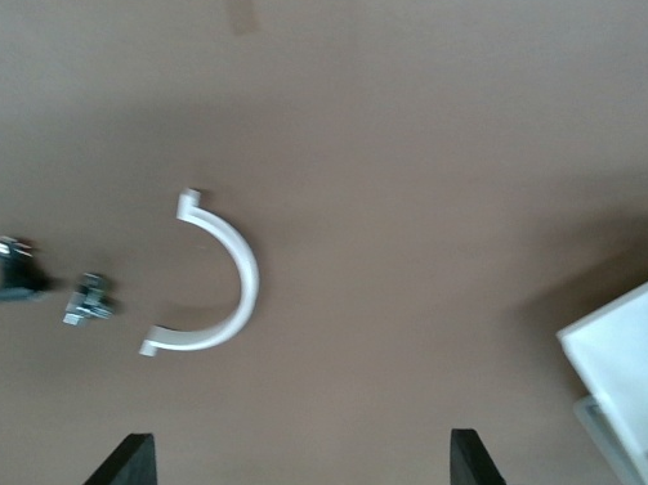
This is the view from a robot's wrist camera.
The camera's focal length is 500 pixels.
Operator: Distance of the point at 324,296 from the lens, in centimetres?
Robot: 53.8cm.
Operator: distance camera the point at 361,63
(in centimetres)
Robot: 44.7cm.
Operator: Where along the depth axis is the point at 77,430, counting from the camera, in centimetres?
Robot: 61.4cm.
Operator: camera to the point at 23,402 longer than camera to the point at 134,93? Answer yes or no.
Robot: Yes.
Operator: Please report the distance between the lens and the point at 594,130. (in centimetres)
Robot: 46.5cm.
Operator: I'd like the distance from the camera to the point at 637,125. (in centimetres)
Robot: 46.3cm.
